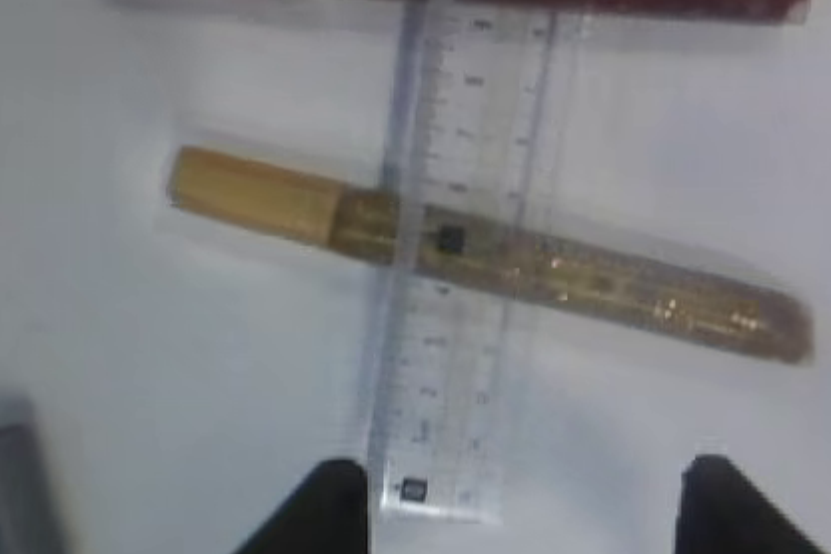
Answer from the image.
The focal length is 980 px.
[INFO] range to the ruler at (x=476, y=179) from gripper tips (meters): 0.093
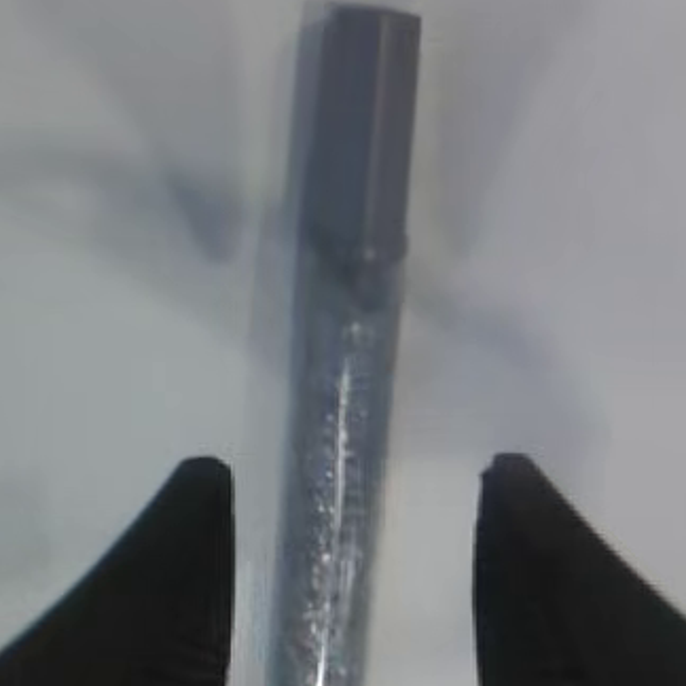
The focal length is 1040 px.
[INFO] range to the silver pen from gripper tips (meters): 0.032
